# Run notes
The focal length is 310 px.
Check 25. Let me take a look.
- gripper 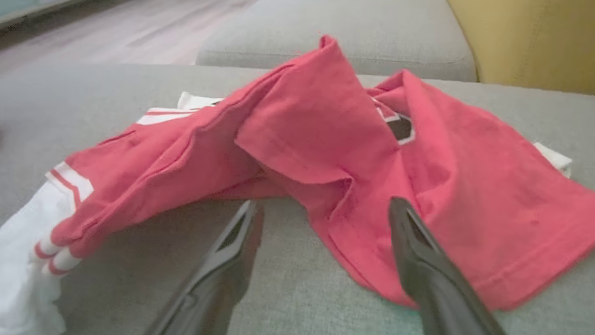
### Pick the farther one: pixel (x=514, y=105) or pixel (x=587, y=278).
pixel (x=514, y=105)

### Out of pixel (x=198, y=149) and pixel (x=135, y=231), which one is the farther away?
pixel (x=135, y=231)

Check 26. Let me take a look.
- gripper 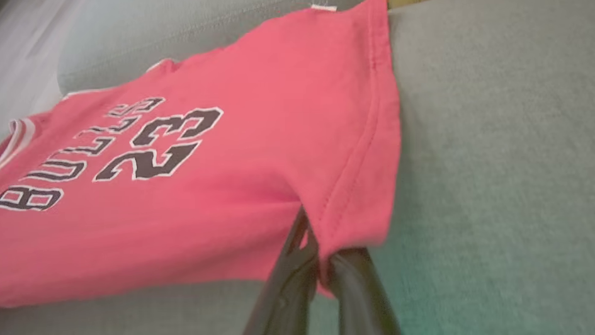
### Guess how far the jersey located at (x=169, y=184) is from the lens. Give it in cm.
19.6

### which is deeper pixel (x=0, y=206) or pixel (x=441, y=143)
pixel (x=0, y=206)

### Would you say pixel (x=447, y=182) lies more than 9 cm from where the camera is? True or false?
True

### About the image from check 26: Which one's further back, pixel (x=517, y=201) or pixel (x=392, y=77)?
pixel (x=392, y=77)

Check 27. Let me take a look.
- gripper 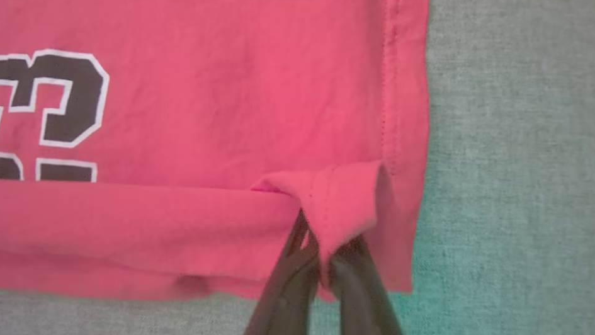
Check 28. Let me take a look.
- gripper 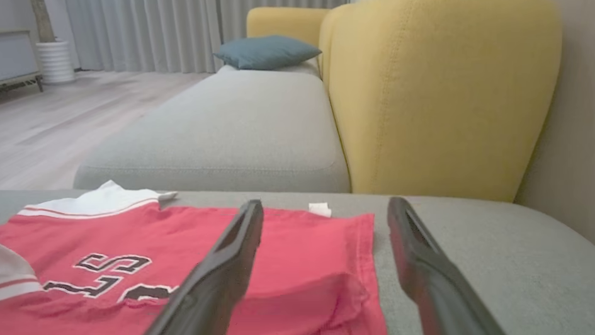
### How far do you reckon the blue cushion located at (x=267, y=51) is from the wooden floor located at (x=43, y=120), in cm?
148.4

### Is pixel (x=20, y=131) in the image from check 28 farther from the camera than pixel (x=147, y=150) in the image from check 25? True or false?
True

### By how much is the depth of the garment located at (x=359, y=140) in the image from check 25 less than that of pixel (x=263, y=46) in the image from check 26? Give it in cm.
9.7

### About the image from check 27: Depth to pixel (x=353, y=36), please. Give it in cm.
12.6

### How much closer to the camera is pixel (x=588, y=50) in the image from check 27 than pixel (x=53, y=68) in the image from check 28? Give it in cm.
283.4

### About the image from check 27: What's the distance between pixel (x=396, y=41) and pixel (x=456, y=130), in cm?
4.3

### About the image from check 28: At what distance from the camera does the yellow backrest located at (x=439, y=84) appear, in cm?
47.2

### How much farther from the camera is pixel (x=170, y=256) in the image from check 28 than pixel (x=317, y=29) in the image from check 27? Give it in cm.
17.8

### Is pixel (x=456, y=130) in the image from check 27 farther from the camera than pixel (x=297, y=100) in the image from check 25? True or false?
False

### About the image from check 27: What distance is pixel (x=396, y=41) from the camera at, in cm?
12.4

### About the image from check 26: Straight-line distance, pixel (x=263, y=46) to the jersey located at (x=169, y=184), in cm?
15.1

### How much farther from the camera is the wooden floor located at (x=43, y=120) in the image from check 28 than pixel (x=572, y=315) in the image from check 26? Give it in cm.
188.6

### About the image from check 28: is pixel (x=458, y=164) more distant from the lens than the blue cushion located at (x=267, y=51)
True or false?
False

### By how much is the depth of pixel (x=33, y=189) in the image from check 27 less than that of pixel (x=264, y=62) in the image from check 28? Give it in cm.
150.3

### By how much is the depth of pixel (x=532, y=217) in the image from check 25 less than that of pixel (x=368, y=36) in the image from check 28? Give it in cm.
40.2

